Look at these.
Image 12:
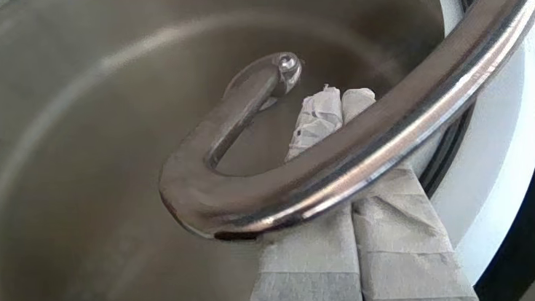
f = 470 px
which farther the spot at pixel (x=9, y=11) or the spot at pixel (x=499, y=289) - the spot at pixel (x=9, y=11)
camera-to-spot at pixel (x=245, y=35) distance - 13.9 inches
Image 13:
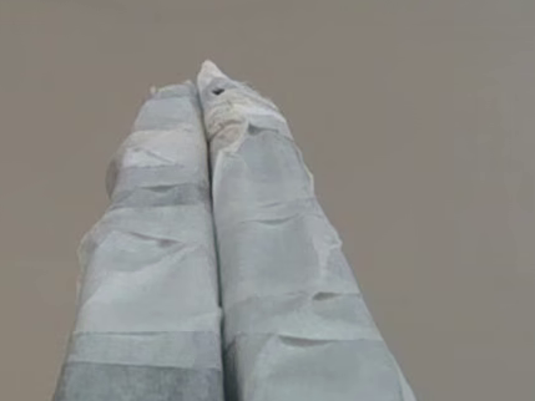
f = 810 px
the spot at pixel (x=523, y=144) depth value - 12.0 inches
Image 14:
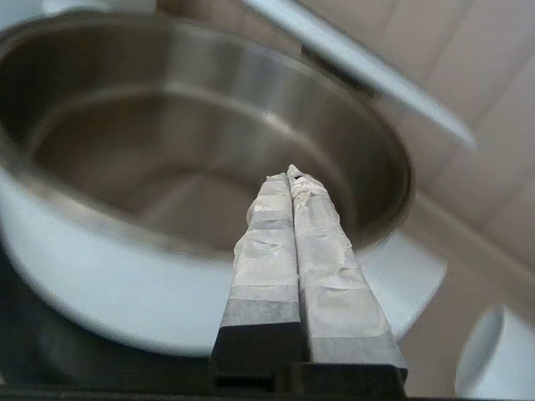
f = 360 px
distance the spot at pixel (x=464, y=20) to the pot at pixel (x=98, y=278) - 16.5 inches
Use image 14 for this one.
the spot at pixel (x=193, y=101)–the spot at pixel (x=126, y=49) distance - 3.4 inches
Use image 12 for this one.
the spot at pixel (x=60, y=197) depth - 13.2 inches
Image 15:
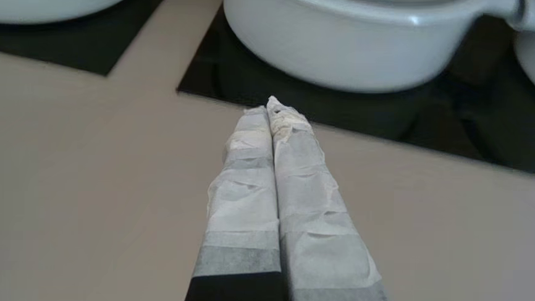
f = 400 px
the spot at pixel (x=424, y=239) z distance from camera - 14.1 inches
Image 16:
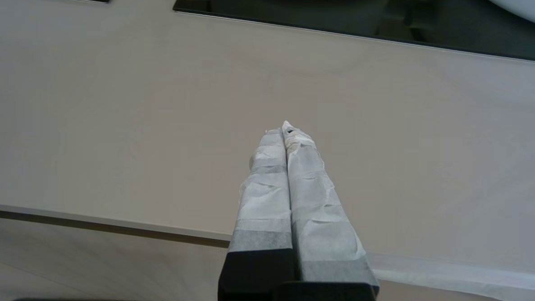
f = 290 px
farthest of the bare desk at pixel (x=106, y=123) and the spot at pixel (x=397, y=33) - the spot at pixel (x=397, y=33)
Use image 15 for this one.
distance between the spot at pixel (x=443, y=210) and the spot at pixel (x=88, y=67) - 15.7 inches
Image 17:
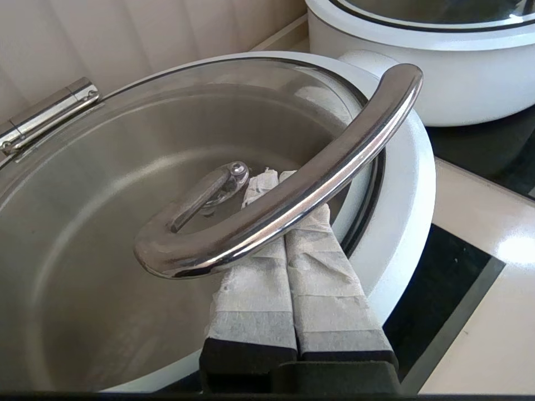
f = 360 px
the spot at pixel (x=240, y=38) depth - 21.6 inches
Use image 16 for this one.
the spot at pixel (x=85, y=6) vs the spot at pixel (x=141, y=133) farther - the spot at pixel (x=85, y=6)
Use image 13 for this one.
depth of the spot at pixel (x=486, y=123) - 12.1 inches
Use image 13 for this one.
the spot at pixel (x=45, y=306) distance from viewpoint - 9.7 inches
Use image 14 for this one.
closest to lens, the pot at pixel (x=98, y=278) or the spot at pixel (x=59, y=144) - the pot at pixel (x=98, y=278)
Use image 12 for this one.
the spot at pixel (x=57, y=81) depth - 13.9 inches
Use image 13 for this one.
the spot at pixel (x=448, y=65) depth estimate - 12.7 inches
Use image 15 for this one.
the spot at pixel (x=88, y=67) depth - 17.2 inches
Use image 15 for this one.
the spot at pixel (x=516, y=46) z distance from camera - 21.2 inches
